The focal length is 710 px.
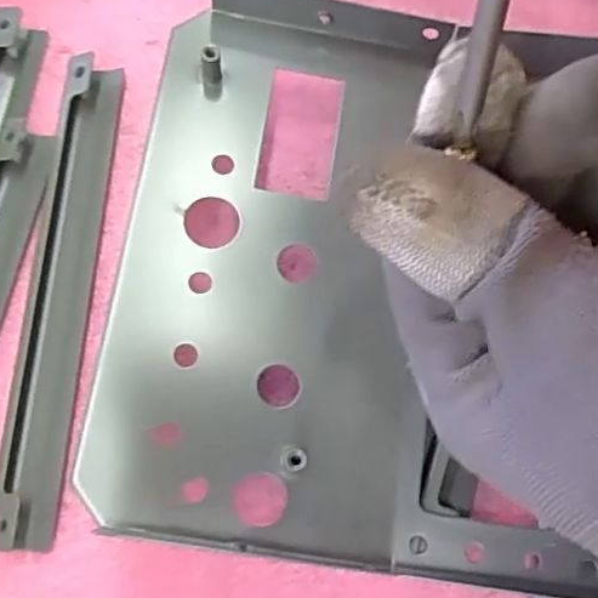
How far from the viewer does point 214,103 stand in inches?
8.20

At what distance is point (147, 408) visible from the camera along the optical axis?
182 millimetres

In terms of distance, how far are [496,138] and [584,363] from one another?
0.047 meters

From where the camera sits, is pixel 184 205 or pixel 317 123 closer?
pixel 184 205

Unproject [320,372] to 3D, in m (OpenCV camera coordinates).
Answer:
(0.006, 0.020, 0.188)

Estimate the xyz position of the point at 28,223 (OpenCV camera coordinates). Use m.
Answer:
(-0.083, -0.023, 0.224)

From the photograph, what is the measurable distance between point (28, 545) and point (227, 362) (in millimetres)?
75

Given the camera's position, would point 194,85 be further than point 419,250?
Yes

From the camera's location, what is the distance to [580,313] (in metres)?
0.119

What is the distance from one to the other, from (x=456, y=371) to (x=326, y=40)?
0.119m

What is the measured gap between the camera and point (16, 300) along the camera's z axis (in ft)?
0.707

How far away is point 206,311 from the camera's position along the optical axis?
0.625 feet

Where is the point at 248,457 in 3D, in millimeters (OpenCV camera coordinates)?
(-13, 41, 181)

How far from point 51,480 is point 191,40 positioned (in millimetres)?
132

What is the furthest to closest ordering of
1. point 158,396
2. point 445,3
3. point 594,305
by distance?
point 445,3 → point 158,396 → point 594,305

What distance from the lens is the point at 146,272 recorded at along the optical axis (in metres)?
0.192

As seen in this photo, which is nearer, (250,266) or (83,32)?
(250,266)

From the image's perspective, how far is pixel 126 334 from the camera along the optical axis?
0.610ft

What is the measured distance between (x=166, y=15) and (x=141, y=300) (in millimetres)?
109

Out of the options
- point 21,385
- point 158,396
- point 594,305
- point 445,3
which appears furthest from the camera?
point 445,3

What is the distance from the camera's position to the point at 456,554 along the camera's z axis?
0.177m

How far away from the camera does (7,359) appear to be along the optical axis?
21.0cm

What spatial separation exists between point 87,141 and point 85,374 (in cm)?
7.7
